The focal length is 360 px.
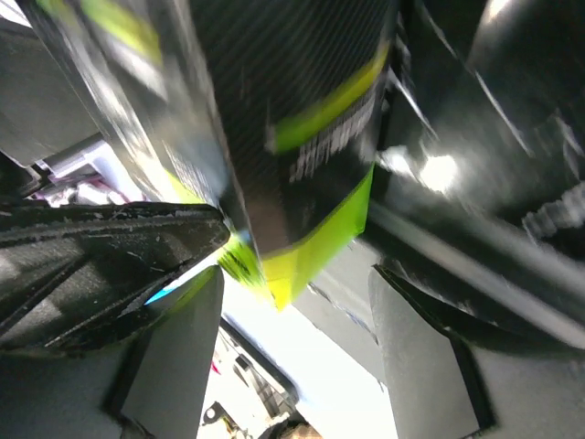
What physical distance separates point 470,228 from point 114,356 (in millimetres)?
96

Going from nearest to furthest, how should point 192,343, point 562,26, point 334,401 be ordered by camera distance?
point 562,26
point 192,343
point 334,401

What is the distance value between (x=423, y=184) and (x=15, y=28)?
155 millimetres

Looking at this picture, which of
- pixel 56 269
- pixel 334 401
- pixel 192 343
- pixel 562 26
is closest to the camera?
pixel 562 26

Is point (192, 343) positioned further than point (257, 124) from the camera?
Yes

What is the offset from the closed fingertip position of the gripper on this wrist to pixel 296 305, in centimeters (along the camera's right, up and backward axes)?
(0.2, -3.8, -10.3)

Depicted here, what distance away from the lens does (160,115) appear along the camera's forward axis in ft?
0.27

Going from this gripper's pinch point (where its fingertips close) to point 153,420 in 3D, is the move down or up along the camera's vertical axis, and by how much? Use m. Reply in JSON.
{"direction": "down", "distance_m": 0.025}

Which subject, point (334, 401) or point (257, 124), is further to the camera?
point (334, 401)

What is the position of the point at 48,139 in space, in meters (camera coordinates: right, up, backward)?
(-0.112, 0.038, -0.161)

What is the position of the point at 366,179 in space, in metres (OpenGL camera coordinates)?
(0.023, 0.014, -0.115)

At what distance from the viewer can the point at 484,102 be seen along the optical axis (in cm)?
7.9

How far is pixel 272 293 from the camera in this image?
113mm

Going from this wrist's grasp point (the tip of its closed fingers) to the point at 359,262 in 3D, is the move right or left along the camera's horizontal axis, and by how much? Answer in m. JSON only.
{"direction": "right", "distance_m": 0.030}

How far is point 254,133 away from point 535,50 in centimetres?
5.5

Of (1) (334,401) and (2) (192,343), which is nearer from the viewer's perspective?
(2) (192,343)

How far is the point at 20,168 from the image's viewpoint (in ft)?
0.81

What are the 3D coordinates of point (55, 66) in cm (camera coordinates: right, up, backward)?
(-9.8, 6.4, -14.4)

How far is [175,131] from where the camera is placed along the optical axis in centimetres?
8.2

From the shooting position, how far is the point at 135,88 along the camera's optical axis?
8.5 centimetres

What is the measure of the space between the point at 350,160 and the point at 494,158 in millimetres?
34

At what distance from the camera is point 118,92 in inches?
3.91

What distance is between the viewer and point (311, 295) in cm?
21.8

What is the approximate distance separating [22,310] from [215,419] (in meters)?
0.84

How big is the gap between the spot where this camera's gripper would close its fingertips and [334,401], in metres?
0.26

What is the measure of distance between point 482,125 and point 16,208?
0.10 metres

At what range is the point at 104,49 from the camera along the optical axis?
0.08 meters
